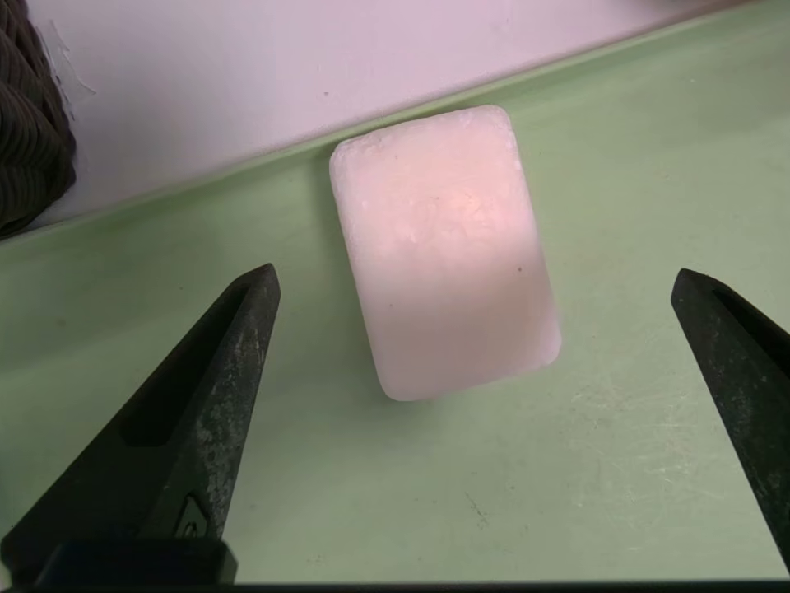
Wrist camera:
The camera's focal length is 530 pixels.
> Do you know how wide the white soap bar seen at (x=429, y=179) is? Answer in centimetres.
Roughly 5.9 cm
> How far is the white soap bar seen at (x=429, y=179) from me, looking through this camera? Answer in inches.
Roughly 6.5 in
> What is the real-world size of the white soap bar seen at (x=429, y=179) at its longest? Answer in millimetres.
Roughly 85 mm
